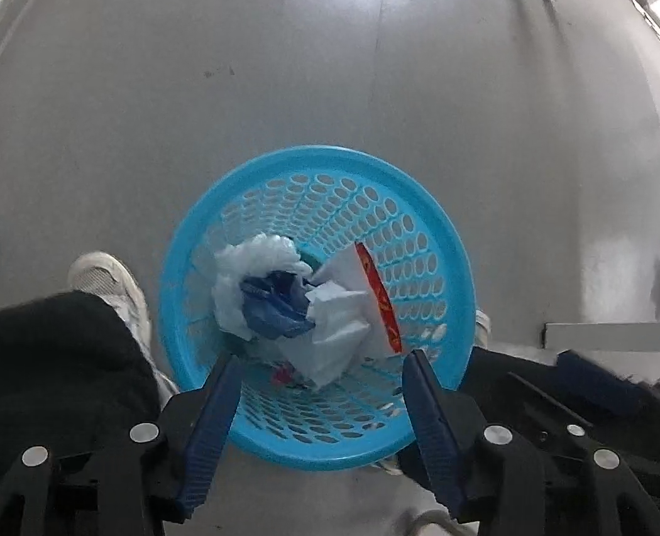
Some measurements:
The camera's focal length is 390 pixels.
The spot at pixel x=646, y=268 is it farther from camera than the spot at pixel x=77, y=173? Answer: yes
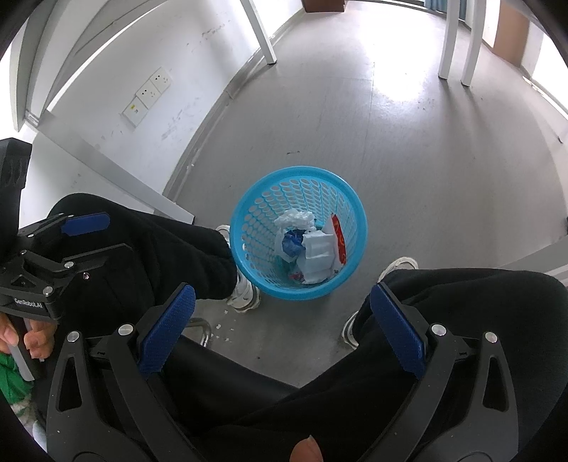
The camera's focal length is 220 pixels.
The spot at pixel x=292, y=96 is it farther from camera than the spot at pixel x=393, y=259? Answer: yes
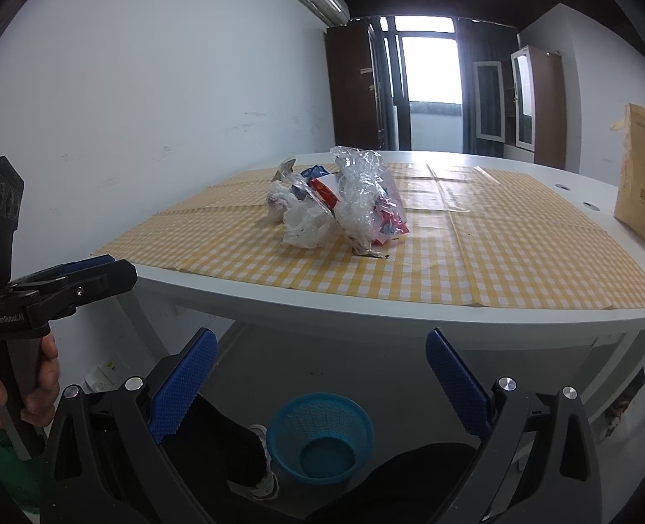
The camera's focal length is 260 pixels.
The spot at pixel x=269, y=233 is it farther from camera than the spot at pixel x=381, y=76? Answer: no
